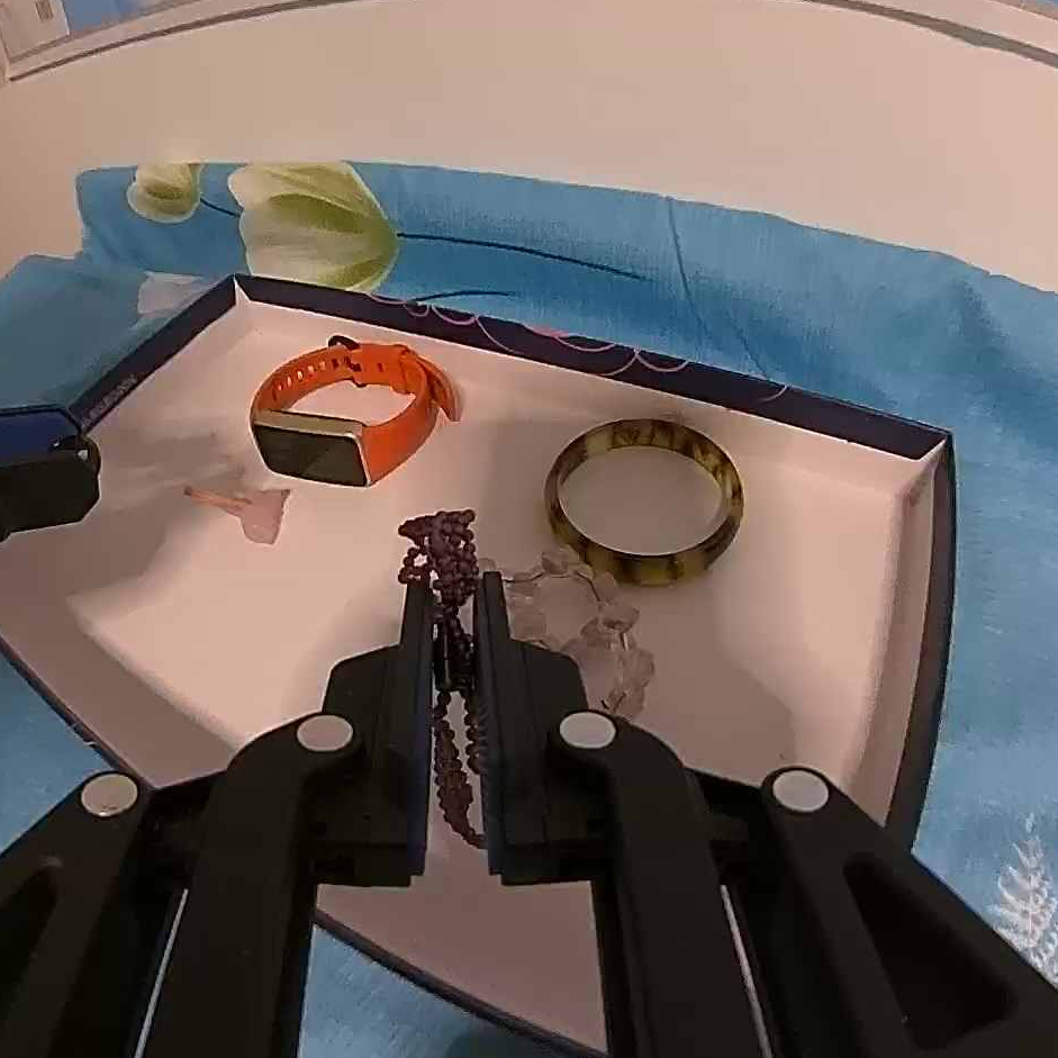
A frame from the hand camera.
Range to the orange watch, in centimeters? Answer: 22.4
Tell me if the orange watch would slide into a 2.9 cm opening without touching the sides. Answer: no
